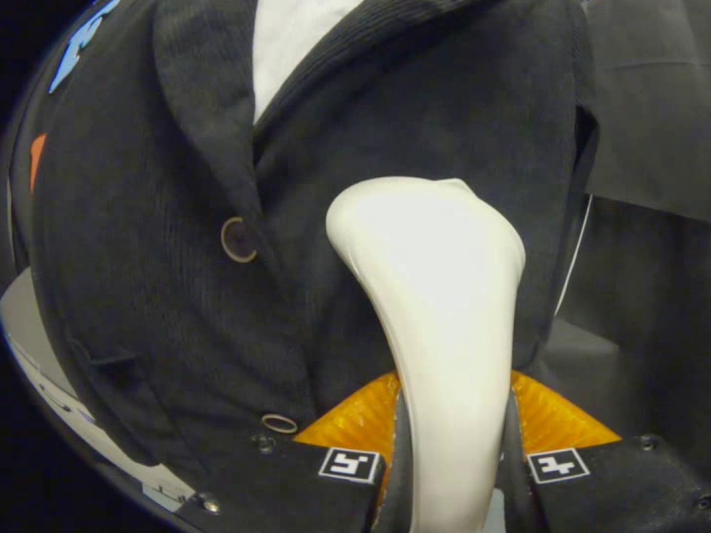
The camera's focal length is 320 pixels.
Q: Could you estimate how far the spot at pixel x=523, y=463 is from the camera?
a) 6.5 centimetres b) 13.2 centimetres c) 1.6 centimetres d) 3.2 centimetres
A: a
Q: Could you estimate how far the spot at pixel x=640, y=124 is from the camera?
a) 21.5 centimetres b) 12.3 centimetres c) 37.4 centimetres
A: c
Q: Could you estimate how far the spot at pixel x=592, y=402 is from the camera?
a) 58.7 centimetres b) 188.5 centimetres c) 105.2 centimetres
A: a
